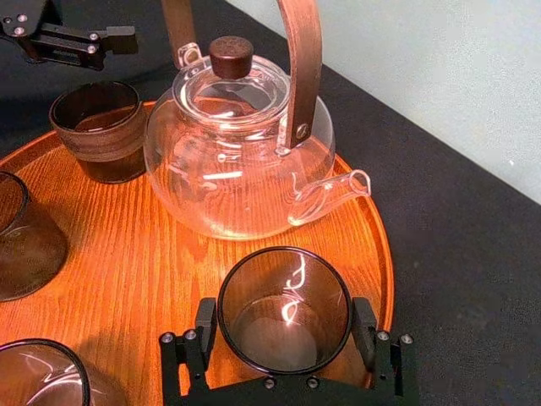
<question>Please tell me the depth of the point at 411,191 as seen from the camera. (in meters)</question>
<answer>0.294</answer>
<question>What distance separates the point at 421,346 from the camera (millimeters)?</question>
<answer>211</answer>
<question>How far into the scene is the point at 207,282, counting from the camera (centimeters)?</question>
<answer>23.3</answer>
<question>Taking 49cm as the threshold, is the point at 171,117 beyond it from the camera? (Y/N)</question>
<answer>N</answer>
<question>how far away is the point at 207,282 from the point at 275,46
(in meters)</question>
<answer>0.367</answer>
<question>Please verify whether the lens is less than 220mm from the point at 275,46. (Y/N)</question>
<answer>N</answer>
